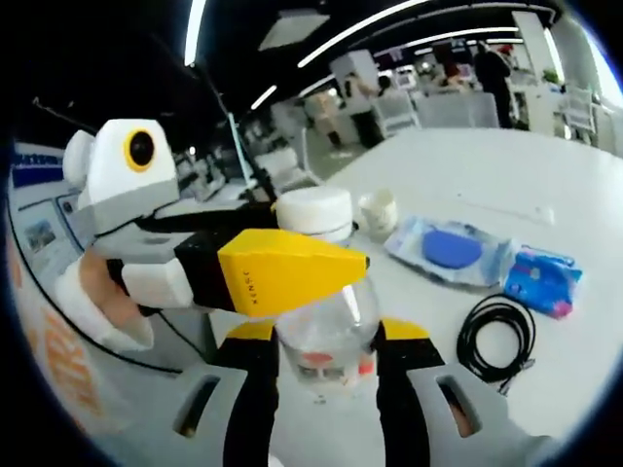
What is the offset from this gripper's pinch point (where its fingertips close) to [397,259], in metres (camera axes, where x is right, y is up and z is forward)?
(0.117, -0.001, 0.212)

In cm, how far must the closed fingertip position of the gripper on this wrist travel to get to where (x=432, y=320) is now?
17.8

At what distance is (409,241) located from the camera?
345 millimetres

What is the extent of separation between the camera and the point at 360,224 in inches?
18.46

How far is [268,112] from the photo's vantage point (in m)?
4.055

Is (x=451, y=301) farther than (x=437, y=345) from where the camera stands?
Yes

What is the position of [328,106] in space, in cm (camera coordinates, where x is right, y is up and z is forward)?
(9.9, 243.2, 366.4)

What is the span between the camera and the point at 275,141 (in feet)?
14.109

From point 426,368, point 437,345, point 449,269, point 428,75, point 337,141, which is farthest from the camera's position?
point 337,141

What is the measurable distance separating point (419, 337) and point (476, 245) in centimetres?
27.7

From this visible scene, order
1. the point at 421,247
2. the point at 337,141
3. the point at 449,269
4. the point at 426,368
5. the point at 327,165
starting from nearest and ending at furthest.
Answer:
the point at 426,368, the point at 449,269, the point at 421,247, the point at 327,165, the point at 337,141

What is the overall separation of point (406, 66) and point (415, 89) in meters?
0.422

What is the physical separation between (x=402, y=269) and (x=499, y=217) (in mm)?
227

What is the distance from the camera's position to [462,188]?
0.406 m

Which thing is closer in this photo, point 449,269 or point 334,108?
point 449,269

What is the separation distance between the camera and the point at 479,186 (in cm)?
38.2

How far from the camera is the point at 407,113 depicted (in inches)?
83.16

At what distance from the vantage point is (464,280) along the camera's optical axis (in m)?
0.234

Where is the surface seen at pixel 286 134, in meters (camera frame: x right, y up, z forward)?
(-0.827, 2.068, 4.253)

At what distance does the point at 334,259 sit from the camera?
6.1cm

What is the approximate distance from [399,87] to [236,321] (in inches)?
142.14

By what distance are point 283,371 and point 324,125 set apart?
438.2 cm

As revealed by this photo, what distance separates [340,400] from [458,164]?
62.5 cm

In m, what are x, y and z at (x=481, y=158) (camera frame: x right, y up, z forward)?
(0.480, 0.210, 0.468)

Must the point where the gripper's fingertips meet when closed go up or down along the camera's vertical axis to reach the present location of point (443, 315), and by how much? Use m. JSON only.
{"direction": "down", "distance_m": 0.062}

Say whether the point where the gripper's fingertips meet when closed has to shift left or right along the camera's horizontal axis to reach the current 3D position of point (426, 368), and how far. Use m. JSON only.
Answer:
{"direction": "right", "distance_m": 0.027}

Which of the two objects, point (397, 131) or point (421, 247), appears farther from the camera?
point (397, 131)
